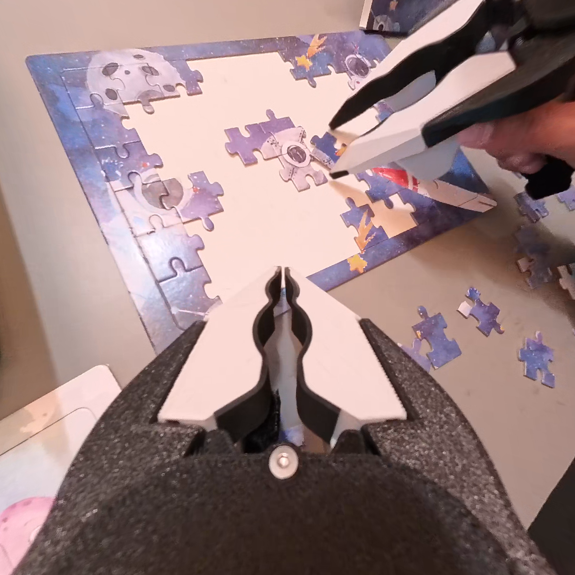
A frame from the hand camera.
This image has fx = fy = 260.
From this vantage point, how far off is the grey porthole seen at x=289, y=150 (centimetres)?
That's 20 cm.
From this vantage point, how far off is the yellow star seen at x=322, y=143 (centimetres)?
That's 21 cm.
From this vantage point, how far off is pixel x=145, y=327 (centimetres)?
That's 14 cm.
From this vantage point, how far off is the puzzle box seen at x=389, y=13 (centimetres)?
That's 26 cm.
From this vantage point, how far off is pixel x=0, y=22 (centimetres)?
That's 17 cm.
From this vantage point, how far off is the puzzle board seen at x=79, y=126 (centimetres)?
That's 16 cm.
